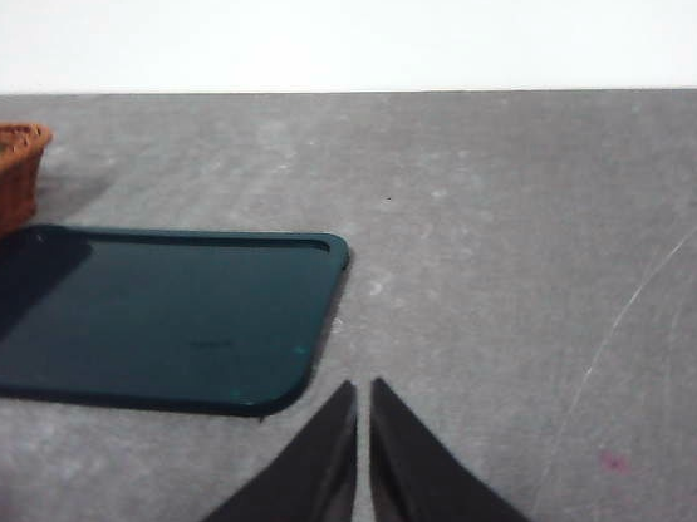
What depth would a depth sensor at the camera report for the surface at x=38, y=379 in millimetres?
303 mm

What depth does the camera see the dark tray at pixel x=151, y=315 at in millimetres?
347 mm

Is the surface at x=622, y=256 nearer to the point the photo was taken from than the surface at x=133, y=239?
yes

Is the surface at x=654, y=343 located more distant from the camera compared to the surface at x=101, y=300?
no

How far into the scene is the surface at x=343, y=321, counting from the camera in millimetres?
331 mm

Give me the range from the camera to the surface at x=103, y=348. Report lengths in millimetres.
324 mm

